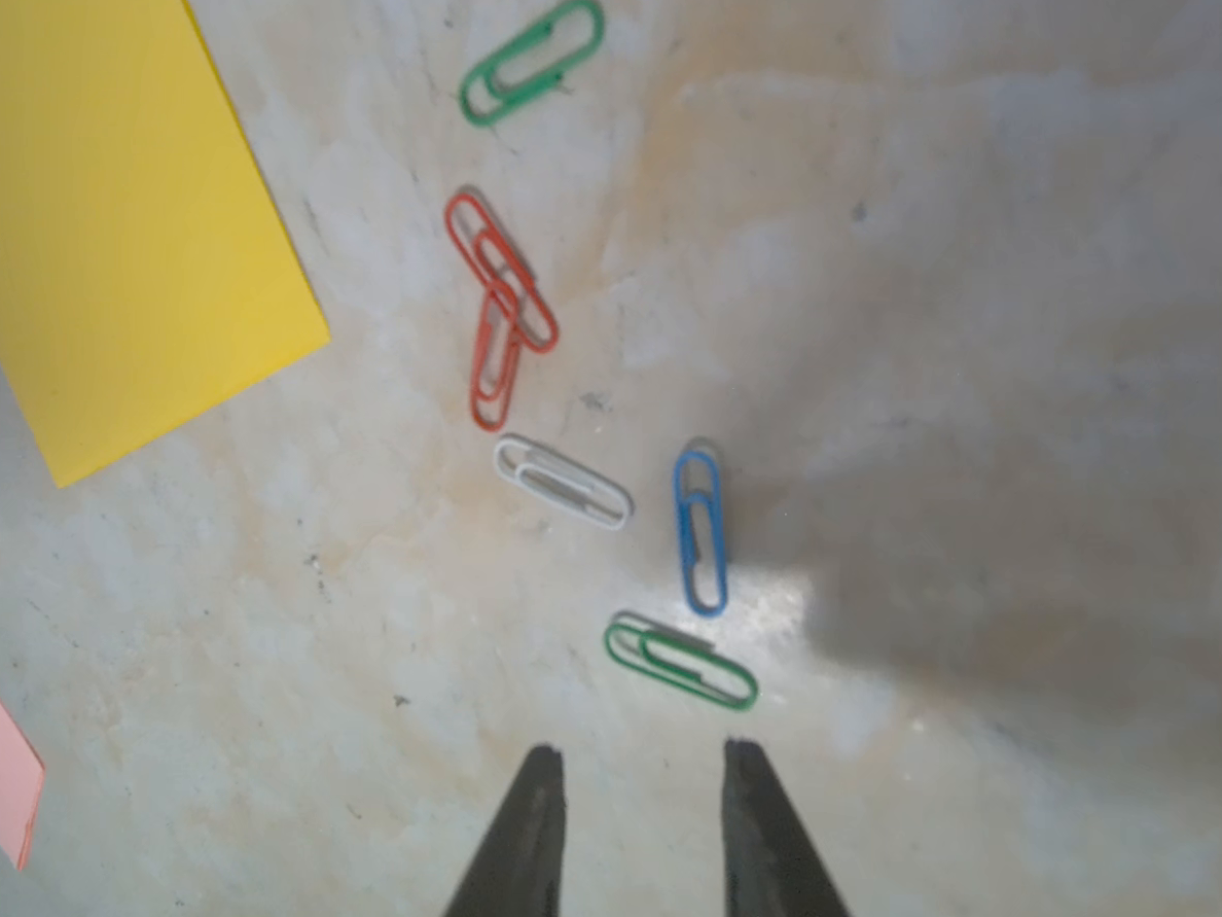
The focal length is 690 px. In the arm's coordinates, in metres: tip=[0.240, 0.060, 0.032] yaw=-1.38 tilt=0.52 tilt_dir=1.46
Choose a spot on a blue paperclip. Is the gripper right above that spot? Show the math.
Blue paperclip: at (702, 533)
Going straight down, the gripper lands at: (723, 648)
Offset right in the image ≈ -0.004 m
Offset up in the image ≈ 0.019 m
Image right, in the arm's axes = (cos(yaw), sin(yaw)) = (cos(-1.38), sin(-1.38)) = (0.190, -0.982)
Image up, in the arm's axes = (-sin(yaw), cos(yaw)) = (0.982, 0.190)
Move = offset right × image right + offset up × image up = -0.004 × (0.190, -0.982) + 0.019 × (0.982, 0.190) = (0.018, 0.008) m
New position = tip + move = (0.240, 0.060) + (0.018, 0.008) = (0.258, 0.068) m
Distance to move = √(0.018² + 0.008²) = 0.01970 m
Lined up (within 0.02 m)? 0.01970 < 0.02, so yes
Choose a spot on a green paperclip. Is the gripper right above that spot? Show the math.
Green paperclip: at (680, 661)
Going straight down, the gripper lands at: (723, 648)
Offset right in the image ≈ -0.007 m
Offset up in the image ≈ -0.006 m
Image right, in the arm's axes = (cos(yaw), sin(yaw)) = (cos(-1.38), sin(-1.38)) = (0.190, -0.982)
Image up, in the arm's axes = (-sin(yaw), cos(yaw)) = (0.982, 0.190)
Move = offset right × image right + offset up × image up = -0.007 × (0.190, -0.982) + (-0.006) × (0.982, 0.190) = (-0.007, 0.006) m
New position = tip + move = (0.240, 0.060) + (-0.007, 0.006) = (0.233, 0.066) m
Distance to move = √((-0.007)² + 0.006²) = 0.009 m
Lined up (within 0.02 m)? 0.009 < 0.02, so yes
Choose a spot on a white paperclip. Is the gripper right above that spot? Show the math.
White paperclip: at (563, 481)
Going straight down, the gripper lands at: (723, 648)
Offset right in the image ≈ -0.029 m
Offset up in the image ≈ 0.023 m
Image right, in the arm's axes = (cos(yaw), sin(yaw)) = (cos(-1.38), sin(-1.38)) = (0.190, -0.982)
Image up, in the arm's axes = (-sin(yaw), cos(yaw)) = (0.982, 0.190)
Move = offset right × image right + offset up × image up = -0.029 × (0.190, -0.982) + 0.023 × (0.982, 0.190) = (0.017, 0.033) m
New position = tip + move = (0.240, 0.060) + (0.017, 0.033) = (0.257, 0.093) m
Distance to move = √(0.017² + 0.033²) = 0.037 m
Lined up (within 0.02 m)? 0.037 ≥ 0.02, so no
